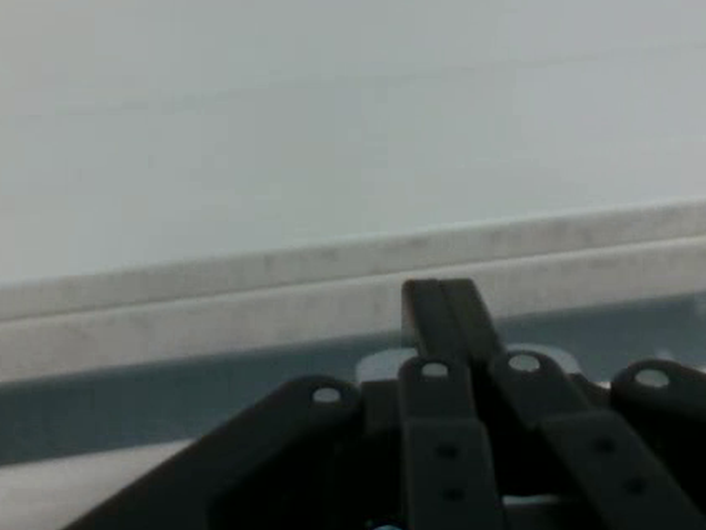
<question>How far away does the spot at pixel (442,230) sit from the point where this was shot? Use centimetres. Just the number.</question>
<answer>24.5</answer>
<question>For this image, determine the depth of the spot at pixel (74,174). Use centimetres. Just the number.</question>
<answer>24.9</answer>
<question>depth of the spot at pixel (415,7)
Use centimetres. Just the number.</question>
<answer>29.3</answer>
